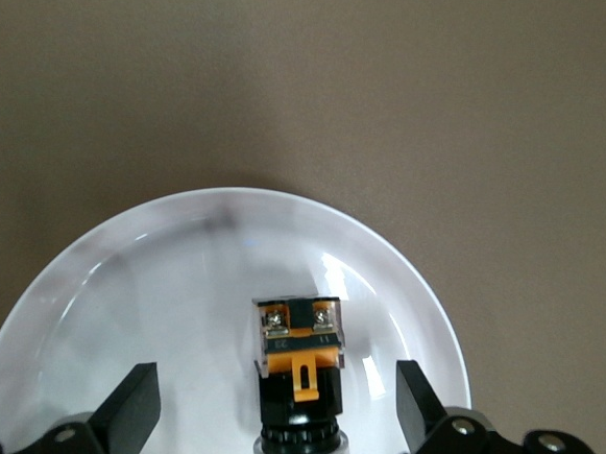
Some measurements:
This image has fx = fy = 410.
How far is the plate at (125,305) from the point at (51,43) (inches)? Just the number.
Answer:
4.3
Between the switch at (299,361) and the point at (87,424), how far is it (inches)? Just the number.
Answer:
2.5
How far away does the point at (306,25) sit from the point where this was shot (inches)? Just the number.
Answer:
6.6
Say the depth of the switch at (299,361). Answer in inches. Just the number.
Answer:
5.1
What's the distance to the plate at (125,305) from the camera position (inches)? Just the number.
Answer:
6.2
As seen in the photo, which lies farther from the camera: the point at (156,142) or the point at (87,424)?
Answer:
point at (156,142)
